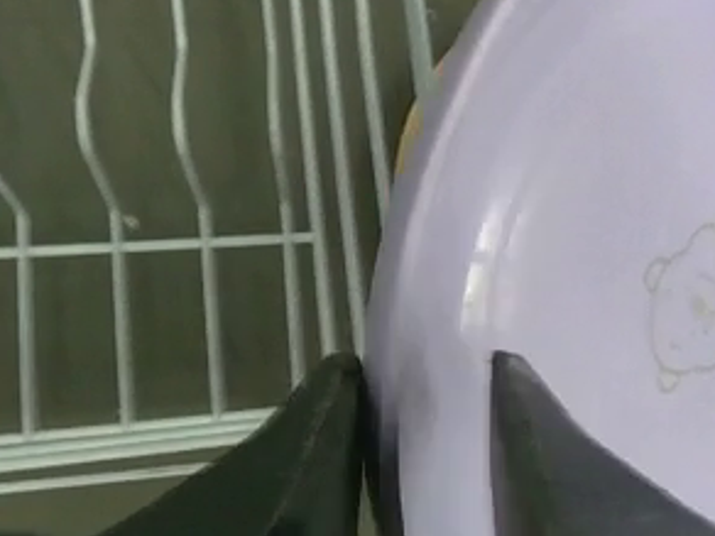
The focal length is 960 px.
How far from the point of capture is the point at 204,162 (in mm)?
375

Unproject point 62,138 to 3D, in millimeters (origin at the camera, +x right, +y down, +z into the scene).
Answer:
(-110, -49, 363)

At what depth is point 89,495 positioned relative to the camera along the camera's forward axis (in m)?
0.342

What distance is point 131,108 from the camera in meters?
0.372

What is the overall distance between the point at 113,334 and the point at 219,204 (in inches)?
2.48

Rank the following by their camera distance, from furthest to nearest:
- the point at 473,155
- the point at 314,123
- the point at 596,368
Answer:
the point at 314,123
the point at 596,368
the point at 473,155

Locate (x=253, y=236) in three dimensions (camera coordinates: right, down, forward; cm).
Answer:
(-4.0, -1.2, 37.5)

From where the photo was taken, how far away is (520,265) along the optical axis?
16.9 cm

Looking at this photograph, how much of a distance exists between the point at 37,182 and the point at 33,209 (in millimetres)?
10

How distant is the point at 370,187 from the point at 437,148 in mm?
261

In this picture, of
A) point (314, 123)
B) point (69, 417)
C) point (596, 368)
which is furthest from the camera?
point (314, 123)

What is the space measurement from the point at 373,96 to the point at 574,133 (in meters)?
0.233

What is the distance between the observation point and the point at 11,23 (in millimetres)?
366

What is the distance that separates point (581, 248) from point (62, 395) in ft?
0.747

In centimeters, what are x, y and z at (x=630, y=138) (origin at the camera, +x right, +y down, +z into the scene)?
(5.2, -2.5, 18.0)

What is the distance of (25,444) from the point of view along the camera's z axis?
33.9 centimetres

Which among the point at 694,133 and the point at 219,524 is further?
the point at 694,133

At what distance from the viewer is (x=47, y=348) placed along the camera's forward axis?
348 millimetres

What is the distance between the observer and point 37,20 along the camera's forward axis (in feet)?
1.209

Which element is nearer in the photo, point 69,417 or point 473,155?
point 473,155

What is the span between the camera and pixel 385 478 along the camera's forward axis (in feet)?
0.442

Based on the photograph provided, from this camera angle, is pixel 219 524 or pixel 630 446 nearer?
pixel 219 524
